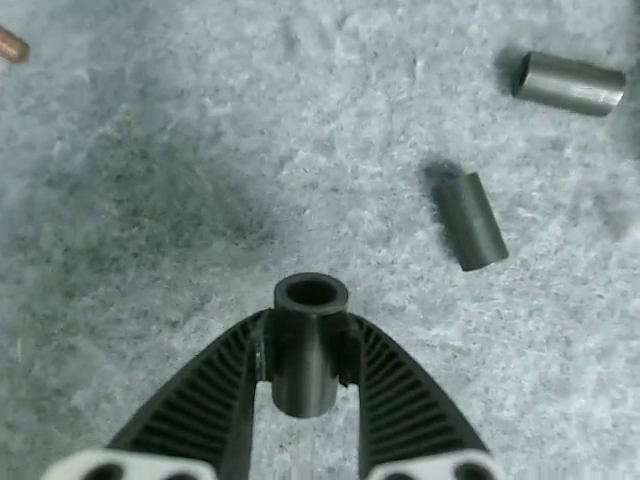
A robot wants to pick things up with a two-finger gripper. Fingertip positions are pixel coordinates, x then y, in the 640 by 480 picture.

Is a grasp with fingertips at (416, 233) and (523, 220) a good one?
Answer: Yes

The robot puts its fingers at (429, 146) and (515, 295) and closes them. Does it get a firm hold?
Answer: Yes

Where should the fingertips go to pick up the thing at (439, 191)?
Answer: [[418, 240], [516, 205]]

